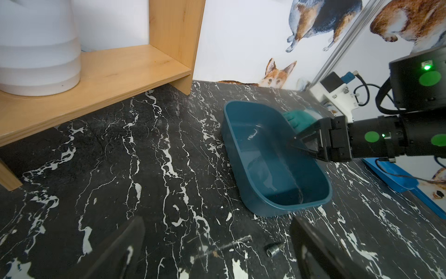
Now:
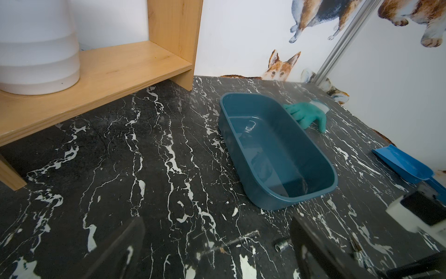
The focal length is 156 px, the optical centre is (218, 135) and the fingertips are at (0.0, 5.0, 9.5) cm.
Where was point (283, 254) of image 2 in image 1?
[274, 259]
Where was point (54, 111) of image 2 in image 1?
[53, 113]
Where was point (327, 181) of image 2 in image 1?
[322, 192]
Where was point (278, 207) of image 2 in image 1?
[272, 214]
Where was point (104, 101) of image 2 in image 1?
[103, 105]
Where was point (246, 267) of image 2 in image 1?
[238, 271]
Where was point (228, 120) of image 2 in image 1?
[230, 126]
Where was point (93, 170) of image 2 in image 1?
[89, 172]
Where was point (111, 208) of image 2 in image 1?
[107, 211]
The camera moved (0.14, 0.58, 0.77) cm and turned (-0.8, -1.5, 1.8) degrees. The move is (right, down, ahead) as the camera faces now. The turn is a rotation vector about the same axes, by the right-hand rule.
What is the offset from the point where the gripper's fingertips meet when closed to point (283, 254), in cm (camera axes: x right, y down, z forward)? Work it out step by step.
Same point in image 1: (274, 259)
Lens distortion: small
Without the rotation = (274, 259) rotated by (0.8, 1.5, -1.8) degrees = (282, 255)
Disparity in x = 282 − 283 = -1 px, too small to triangulate
Depth by eye ≈ 22.2 cm
Right of the camera ≈ 9.3 cm
Down from the camera ≈ 15.8 cm
From the fingertips = (right, down, depth) − fingertips = (9.3, 15.8, 22.2) − (0.0, 5.0, 9.5) = (9.3, 10.8, 12.7) cm
If I closed now, would that point be between the fingertips? no
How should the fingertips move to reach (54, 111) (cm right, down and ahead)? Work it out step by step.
Same point in image 1: (53, 113)
Lens distortion: small
Without the rotation = (53, 113) rotated by (0.8, 1.5, -1.8) degrees = (61, 116)
Disparity in x = 61 − 54 = 7 px, too small to triangulate
Depth by eye ≈ 20.1 cm
Right of the camera = (x − centre x) × depth / focal length = (54 − 218) × 20.1 / 156 = -21.1 cm
Down from the camera = (y − centre y) × depth / focal length = (111 − 135) × 20.1 / 156 = -3.1 cm
From the fingertips = (right, down, depth) − fingertips = (-21.1, -3.1, 20.1) − (0.0, 5.0, 9.5) = (-21.1, -8.1, 10.6) cm
If I closed now, would that point be between the fingertips? no
